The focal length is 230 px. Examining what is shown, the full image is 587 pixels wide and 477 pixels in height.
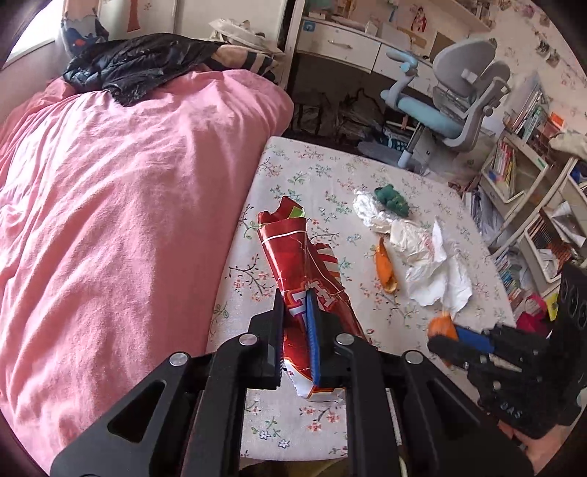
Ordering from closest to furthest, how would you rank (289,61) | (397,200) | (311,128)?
(397,200), (289,61), (311,128)

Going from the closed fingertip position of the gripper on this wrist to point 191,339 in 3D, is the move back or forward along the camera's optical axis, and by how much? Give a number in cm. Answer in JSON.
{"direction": "forward", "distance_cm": 3.5}

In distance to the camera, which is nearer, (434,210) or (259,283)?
(259,283)

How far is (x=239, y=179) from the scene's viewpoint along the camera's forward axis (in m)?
0.31

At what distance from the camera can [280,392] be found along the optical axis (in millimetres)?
160

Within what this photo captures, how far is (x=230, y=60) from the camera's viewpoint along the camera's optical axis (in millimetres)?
524

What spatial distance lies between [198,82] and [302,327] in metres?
0.60

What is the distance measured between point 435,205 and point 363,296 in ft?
1.03

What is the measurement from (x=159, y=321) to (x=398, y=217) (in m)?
0.37

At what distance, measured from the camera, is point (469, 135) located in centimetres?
58.4

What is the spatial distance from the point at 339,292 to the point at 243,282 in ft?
0.35

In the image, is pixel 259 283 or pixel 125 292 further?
pixel 259 283

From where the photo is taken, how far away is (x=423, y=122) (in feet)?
2.24

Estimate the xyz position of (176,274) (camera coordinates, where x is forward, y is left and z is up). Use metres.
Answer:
(0.179, 0.102, -0.031)

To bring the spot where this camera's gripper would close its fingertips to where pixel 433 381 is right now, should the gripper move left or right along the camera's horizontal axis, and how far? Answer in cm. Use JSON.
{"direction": "right", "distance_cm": 4.6}

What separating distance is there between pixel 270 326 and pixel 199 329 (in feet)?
0.40

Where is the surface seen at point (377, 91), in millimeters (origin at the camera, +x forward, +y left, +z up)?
(1374, -651, 1125)

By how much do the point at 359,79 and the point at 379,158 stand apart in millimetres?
824

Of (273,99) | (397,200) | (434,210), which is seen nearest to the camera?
(397,200)

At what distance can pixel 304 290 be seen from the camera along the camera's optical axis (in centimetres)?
11.1

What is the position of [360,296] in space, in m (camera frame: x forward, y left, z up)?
(0.243, -0.077, -0.065)

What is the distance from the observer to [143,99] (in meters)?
0.35

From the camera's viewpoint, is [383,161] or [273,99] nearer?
[273,99]

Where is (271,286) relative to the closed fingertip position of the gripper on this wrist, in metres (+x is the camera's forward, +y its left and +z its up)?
(0.098, 0.021, -0.015)

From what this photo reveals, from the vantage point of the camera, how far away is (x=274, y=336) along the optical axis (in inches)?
3.28

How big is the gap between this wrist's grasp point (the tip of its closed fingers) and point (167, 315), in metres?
0.11

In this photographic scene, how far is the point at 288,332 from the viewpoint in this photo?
0.11m
